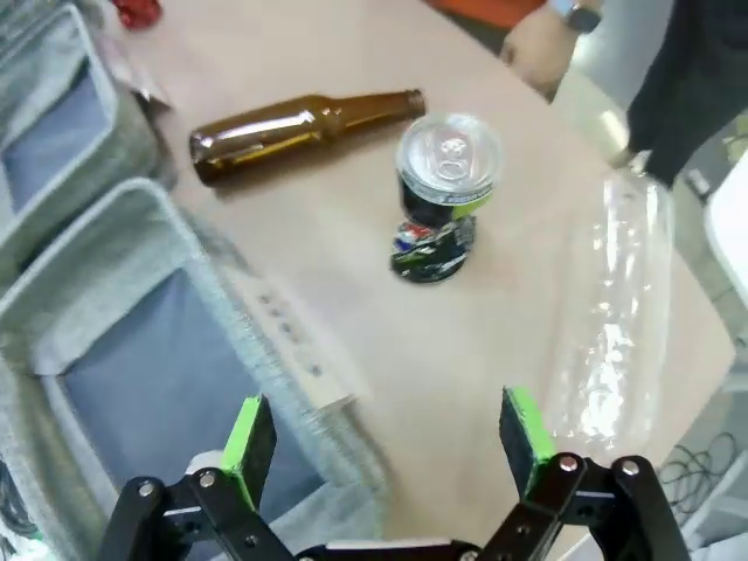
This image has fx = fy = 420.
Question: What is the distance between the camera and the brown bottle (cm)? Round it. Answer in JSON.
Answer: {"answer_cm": 31}

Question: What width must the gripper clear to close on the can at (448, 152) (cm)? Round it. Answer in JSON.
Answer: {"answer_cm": 5}

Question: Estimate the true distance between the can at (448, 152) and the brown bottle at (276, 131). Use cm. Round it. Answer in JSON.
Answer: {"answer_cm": 16}

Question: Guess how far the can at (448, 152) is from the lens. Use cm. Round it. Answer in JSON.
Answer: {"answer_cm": 21}

